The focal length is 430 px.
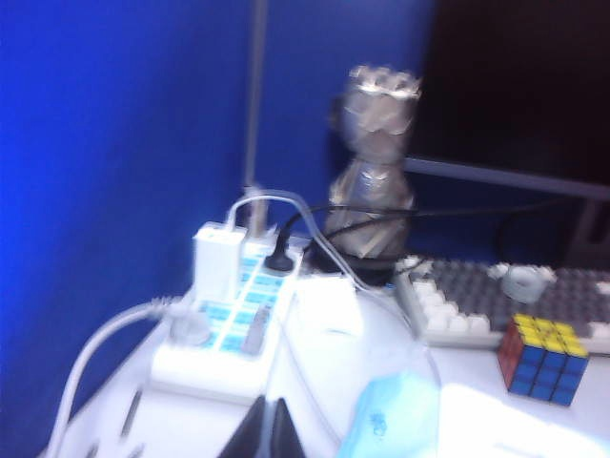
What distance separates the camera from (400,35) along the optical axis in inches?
24.31

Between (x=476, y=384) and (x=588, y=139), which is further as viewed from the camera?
(x=588, y=139)

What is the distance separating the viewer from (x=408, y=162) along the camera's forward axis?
1.757 feet

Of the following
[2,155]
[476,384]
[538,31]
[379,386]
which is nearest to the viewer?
[2,155]

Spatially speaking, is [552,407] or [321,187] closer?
[552,407]

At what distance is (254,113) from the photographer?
671mm

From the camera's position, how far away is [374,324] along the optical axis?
1.653 ft

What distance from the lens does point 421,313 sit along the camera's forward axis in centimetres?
49.3

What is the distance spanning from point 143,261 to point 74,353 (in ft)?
0.335

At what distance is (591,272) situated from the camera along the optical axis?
1.901ft

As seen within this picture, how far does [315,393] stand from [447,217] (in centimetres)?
39.8

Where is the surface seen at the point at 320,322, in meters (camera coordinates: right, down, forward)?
(0.009, 0.105, 0.488)

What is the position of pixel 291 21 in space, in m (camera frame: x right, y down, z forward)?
(-0.032, -0.301, 0.627)

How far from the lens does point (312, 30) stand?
2.062ft

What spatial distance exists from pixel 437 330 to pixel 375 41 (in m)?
0.412

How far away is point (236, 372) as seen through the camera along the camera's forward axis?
13.99 inches

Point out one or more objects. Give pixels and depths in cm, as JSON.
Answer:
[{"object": "packet", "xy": [396, 420], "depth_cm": 29.9}, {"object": "silver figurine", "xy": [376, 172], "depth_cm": 57.2}, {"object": "power strip", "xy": [233, 316], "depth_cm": 42.2}]

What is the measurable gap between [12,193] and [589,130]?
1.840ft
